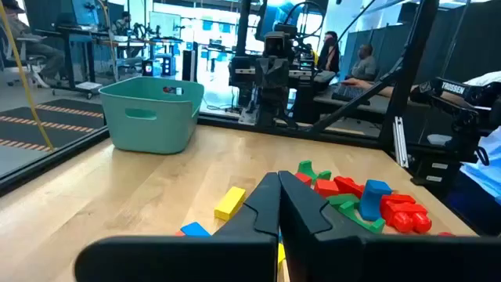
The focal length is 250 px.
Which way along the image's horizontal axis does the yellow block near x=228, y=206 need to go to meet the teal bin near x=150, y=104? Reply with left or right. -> left
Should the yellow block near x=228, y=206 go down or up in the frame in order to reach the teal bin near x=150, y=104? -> up
